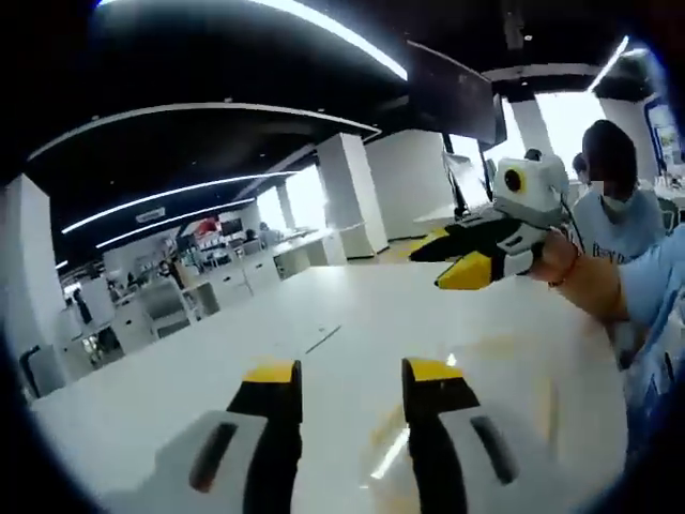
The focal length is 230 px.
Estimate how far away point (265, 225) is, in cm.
511.3
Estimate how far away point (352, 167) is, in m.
4.222
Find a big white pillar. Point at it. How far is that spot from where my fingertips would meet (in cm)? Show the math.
Where the fingertips would meet: at (344, 342), depth ≈ 12.4 cm
Big white pillar: at (346, 170), depth ≈ 422.4 cm
Ahead = object depth - fingertip depth = 422.4 - 12.4 = 410.0 cm
Right of the fingertips ≈ -4.1 cm
Down from the fingertips ≈ -171.1 cm
Total distance = √(ahead² + right² + down²) = √(410.0² + (-4.1)² + (-171.1)²) = 444.3 cm
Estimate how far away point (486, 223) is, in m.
0.204
